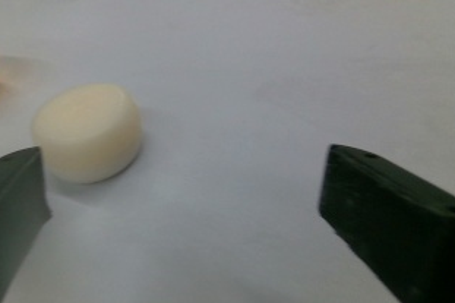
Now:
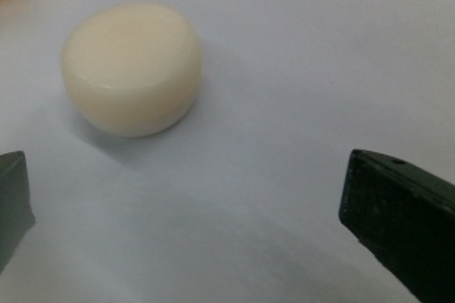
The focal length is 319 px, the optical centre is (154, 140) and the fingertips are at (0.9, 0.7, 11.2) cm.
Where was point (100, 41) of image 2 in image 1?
[60, 112]
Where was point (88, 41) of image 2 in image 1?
[51, 113]
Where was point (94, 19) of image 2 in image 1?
[56, 99]
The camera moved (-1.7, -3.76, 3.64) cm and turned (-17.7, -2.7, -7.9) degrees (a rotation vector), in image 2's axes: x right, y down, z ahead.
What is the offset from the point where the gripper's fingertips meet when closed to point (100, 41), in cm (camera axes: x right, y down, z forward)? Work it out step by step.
Same point in image 1: (60, 112)
Lens distortion: small
With the camera's turn undone = (60, 112) rotated by (17.7, 2.7, 7.9) degrees = (81, -5)
Disparity in y = -5 - 41 = -46 px
Pixels from centre = -5 - 140 = -145 px
Depth = (focal length * move down - pixels from centre * move ahead) / disparity = (319 * (-3.76) - (-145) * 3.64) / (-46) = (-1199.44 - (-527.8)) / (-46) = -671.64 / (-46) = 14.6 cm
Right of the camera = (x - centre x) * depth / focal length = (100 - 154) * 14.6 / 319 = -2.5 cm
Down from the camera = (y - centre y) * depth / focal length = (41 - 140) * 14.6 / 319 = -4.5 cm
Offset = (right, down, depth) - fingertips = (-2.5, -4.5, 14.6) - (0.9, 0.7, 11.2) = (-3.4, -5.2, 3.4) cm
Between the fingers? no
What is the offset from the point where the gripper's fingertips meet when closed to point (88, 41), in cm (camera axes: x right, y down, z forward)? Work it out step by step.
Same point in image 1: (51, 113)
Lens distortion: small
With the camera's turn undone = (51, 113) rotated by (17.7, 2.7, 7.9) degrees = (72, -5)
Disparity in y = -5 - 41 = -46 px
Pixels from centre = -5 - 140 = -145 px
Depth = (focal length * move down - pixels from centre * move ahead) / disparity = (319 * (-3.76) - (-145) * 3.64) / (-46) = (-1199.44 - (-527.8)) / (-46) = -671.64 / (-46) = 14.6 cm
Right of the camera = (x - centre x) * depth / focal length = (88 - 154) * 14.6 / 319 = -3.0 cm
Down from the camera = (y - centre y) * depth / focal length = (41 - 140) * 14.6 / 319 = -4.5 cm
Offset = (right, down, depth) - fingertips = (-3.0, -4.5, 14.6) - (0.9, 0.7, 11.2) = (-3.9, -5.2, 3.4) cm
Between the fingers? no
